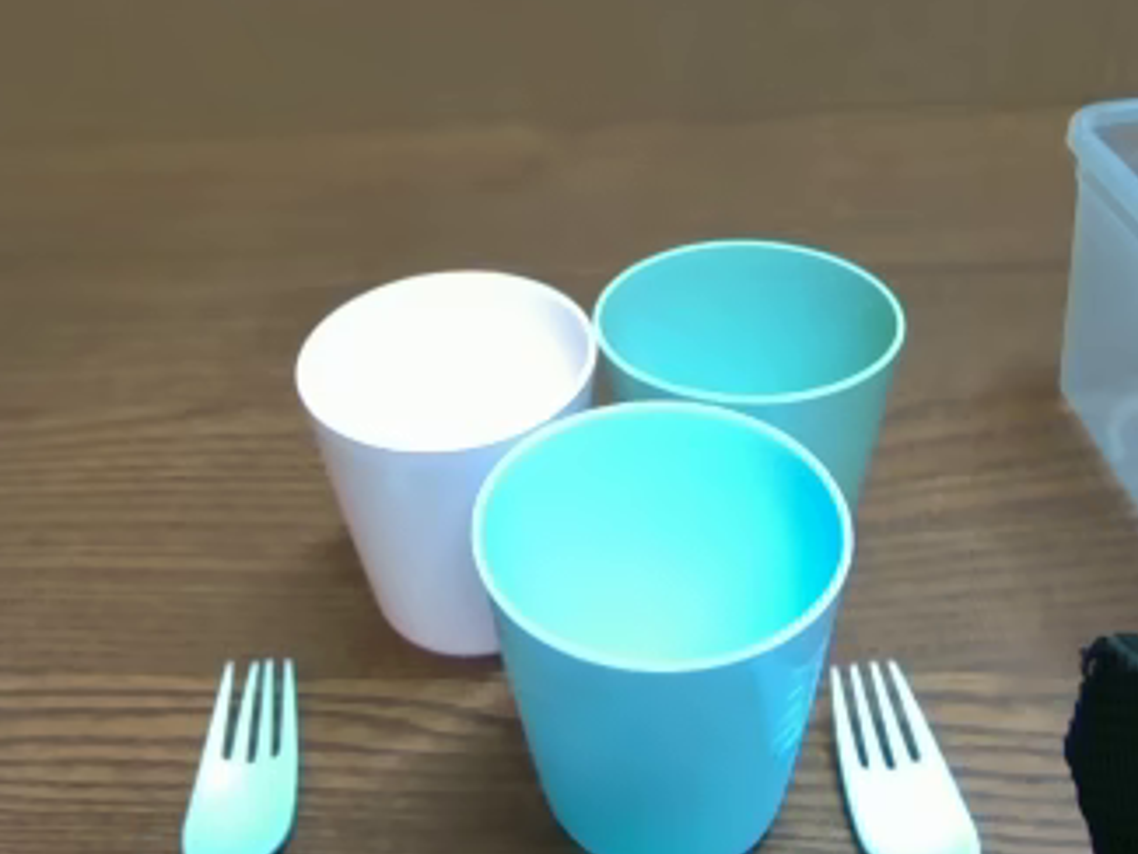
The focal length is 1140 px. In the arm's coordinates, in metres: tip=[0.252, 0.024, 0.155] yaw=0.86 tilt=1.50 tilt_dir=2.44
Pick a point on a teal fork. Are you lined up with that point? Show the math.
Teal fork: at (246, 778)
Spot straight below the gripper: below the image
Offset right in the image ~ -0.077 m
Offset up in the image ~ 0.109 m
Image right, in the arm's axes = (cos(yaw), sin(yaw)) = (cos(0.86), sin(0.86)) = (0.652, 0.758)
Image up, in the arm's axes = (-sin(yaw), cos(yaw)) = (-0.758, 0.652)
Move = offset right * image right + offset up * image up = -0.077 * (0.652, 0.758) + 0.109 * (-0.758, 0.652) = (-0.133, 0.013) m
New position = tip + move = (0.252, 0.024) + (-0.133, 0.013) = (0.119, 0.037) m
Length of the move = sqrt((-0.133)**2 + 0.013**2) = 0.134 m
Lined up (within 0.02 m)? 0.134 >= 0.02, so no
